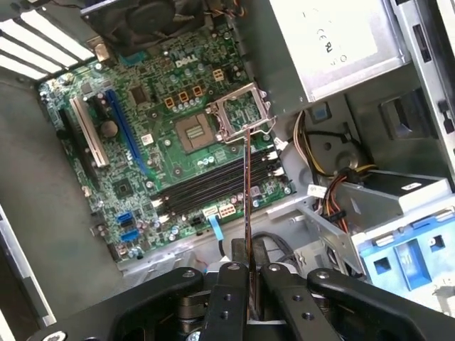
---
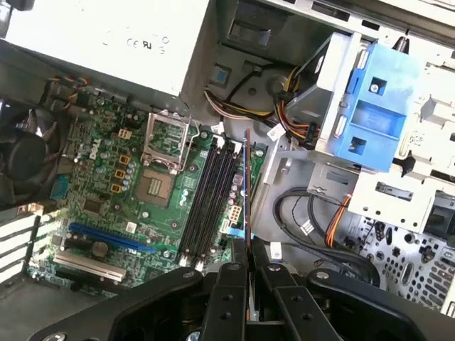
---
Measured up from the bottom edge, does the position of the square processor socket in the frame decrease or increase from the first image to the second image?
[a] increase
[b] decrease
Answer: b
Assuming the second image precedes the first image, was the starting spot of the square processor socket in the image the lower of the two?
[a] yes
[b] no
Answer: a
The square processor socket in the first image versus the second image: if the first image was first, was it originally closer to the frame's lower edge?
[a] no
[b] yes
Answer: a
